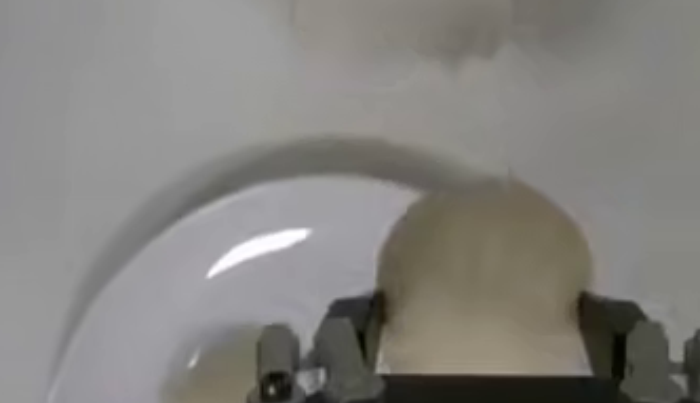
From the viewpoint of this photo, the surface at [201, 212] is 18.4 inches away.
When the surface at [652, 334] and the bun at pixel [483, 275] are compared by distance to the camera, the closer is the surface at [652, 334].
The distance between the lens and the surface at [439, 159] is 18.9 inches.
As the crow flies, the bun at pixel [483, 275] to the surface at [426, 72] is 11.0 inches.
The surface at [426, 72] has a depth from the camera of 18.9 inches.
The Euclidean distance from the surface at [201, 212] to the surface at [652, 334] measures 13.3 inches.
